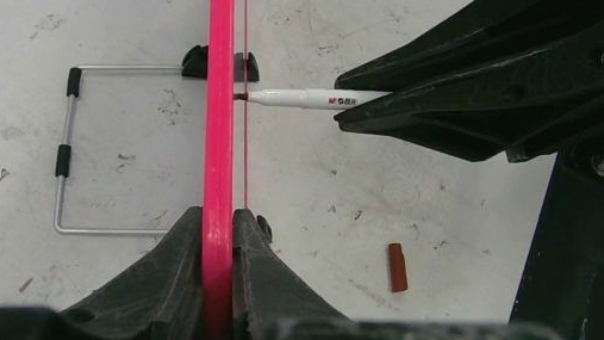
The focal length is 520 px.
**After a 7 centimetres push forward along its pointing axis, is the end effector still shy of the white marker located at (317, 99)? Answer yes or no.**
Yes.

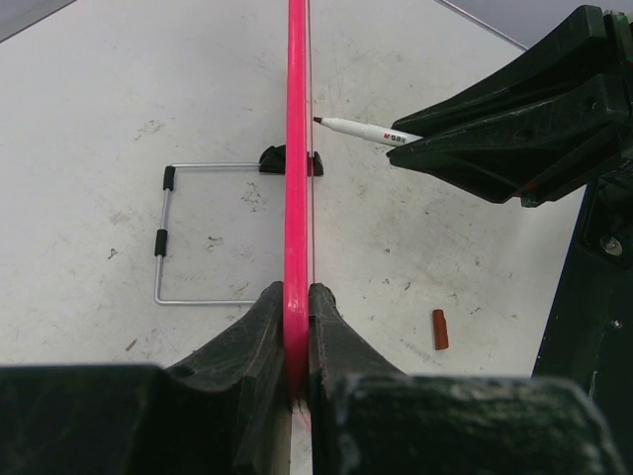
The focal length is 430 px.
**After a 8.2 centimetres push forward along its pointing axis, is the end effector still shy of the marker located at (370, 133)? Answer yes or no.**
Yes.

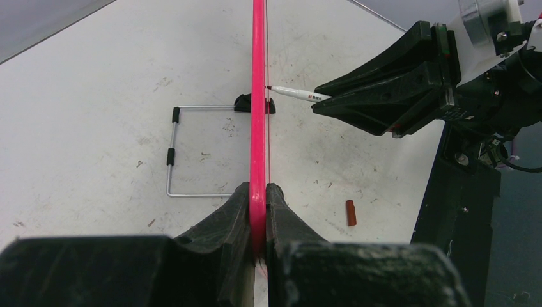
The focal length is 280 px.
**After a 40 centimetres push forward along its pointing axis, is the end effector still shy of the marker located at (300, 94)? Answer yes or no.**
No.

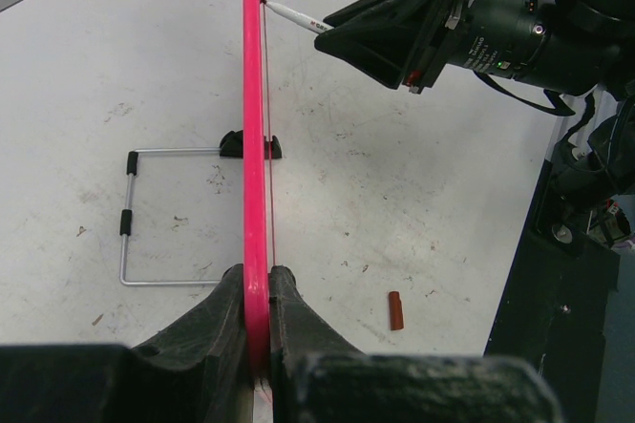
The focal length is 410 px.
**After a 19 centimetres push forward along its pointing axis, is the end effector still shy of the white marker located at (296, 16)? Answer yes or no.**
Yes.

